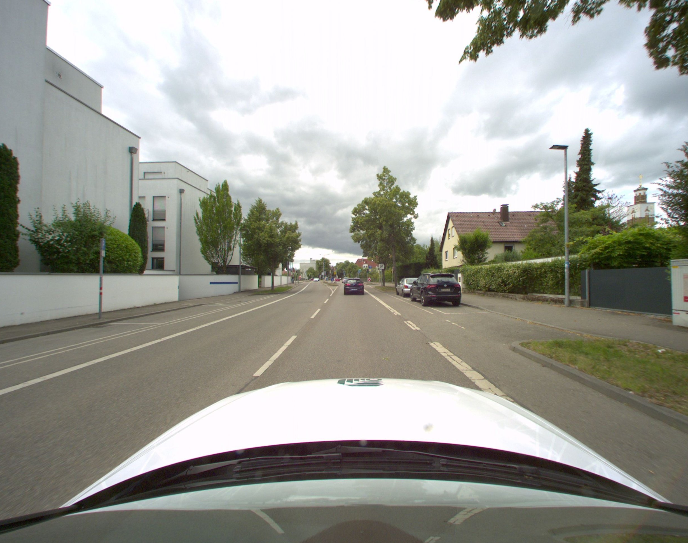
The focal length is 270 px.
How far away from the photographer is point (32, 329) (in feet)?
28.3

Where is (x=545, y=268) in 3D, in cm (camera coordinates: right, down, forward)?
(902, -13, 1173)

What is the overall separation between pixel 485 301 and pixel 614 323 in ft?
21.4

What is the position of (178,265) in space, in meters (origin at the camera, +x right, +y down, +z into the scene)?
(-15.37, -0.52, 26.15)

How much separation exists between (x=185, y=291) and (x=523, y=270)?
2645 cm

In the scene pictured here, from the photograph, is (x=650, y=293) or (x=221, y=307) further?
(x=221, y=307)

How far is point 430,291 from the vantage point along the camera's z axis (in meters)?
12.7

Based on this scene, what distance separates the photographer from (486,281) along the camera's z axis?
15.7 meters

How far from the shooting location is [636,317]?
7205 millimetres

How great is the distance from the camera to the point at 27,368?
519 centimetres

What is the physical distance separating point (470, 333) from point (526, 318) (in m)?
3.28

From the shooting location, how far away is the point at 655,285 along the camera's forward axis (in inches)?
290

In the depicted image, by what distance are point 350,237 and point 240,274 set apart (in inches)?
545

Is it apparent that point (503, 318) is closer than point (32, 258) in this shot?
Yes

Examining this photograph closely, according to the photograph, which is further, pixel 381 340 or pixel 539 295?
pixel 539 295

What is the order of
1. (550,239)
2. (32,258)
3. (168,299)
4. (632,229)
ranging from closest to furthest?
(632,229)
(32,258)
(550,239)
(168,299)

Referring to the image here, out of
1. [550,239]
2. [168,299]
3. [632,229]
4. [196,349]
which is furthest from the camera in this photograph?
[168,299]

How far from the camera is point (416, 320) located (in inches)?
360

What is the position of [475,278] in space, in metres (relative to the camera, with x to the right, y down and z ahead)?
(8.45, 0.48, 17.03)

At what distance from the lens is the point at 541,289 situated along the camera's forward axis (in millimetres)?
12286

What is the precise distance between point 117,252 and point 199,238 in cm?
1275

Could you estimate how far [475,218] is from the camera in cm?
3413

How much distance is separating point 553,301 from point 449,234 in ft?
91.0
